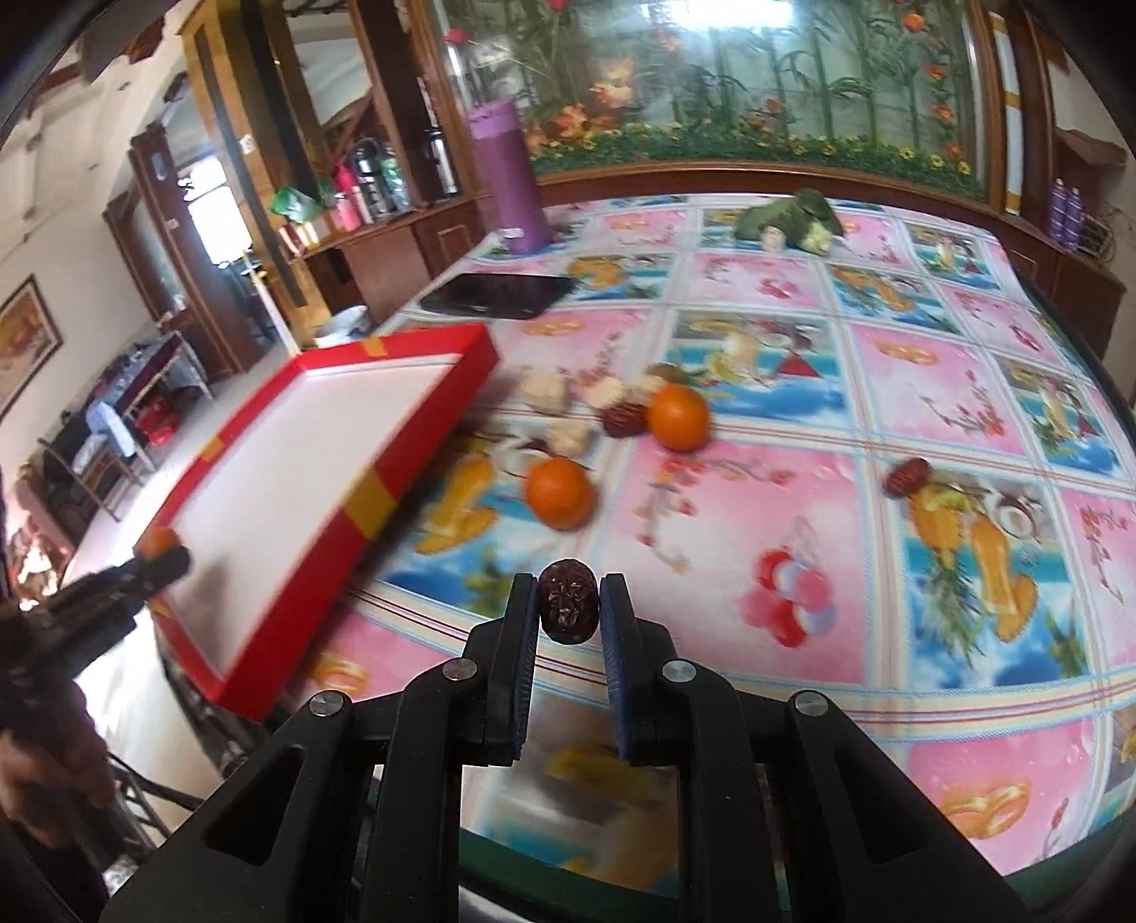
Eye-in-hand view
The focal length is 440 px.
Pulling a blind down over this picture from the top, which disappears first: the wrinkled date or the purple flask?
=> the purple flask
If you convert top-origin pixel y to y-up coordinates using y' = height - y, which has the larger y', the purple flask or the loose oranges?
=> the purple flask
Were the two exactly the same model, which would appear bigger in this gripper's view, the wrinkled date or the purple flask?
=> the wrinkled date
